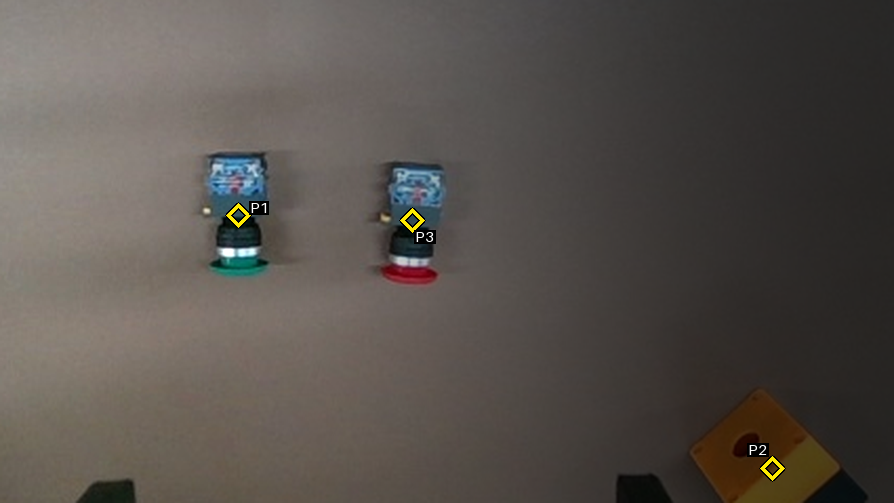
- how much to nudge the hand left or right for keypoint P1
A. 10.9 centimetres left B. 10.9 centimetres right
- A
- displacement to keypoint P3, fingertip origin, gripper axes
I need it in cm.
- 0.2 centimetres right, then 0.1 centimetres up, then 36.9 centimetres forward
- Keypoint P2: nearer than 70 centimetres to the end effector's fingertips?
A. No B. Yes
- B
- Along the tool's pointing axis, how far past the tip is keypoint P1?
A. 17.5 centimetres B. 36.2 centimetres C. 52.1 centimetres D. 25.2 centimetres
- B
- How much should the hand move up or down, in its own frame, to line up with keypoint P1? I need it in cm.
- 0.5 centimetres up
